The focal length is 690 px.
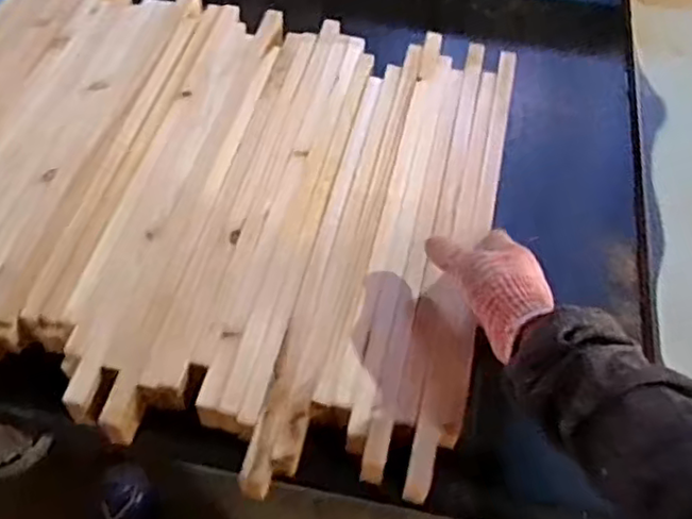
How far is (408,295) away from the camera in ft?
2.096

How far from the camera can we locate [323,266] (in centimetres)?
65.5

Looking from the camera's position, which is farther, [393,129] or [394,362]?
[393,129]

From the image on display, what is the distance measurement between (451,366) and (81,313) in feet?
1.092

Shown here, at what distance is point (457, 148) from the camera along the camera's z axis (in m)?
0.745

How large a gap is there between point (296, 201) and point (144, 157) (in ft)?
0.556

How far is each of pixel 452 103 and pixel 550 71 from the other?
216 mm

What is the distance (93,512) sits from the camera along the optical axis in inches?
53.07

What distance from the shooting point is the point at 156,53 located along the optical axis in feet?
2.672

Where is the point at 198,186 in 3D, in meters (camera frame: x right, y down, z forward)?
(-0.149, -0.074, 0.697)

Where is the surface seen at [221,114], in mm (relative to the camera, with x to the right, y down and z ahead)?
(-136, -159, 756)

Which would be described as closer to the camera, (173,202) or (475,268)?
(475,268)

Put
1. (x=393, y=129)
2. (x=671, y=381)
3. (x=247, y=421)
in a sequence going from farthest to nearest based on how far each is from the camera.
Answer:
(x=393, y=129)
(x=247, y=421)
(x=671, y=381)

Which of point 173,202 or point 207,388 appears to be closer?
point 207,388

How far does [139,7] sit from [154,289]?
41.0 cm

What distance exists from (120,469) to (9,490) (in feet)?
0.690

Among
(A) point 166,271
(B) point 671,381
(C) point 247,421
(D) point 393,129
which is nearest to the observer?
(B) point 671,381

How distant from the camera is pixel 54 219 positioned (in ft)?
2.226

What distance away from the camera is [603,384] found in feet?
1.513

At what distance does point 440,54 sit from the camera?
835mm

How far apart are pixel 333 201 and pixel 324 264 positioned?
0.247 feet

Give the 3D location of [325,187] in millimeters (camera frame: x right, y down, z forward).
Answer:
(-21, -73, 707)

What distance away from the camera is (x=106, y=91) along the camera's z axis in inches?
30.54
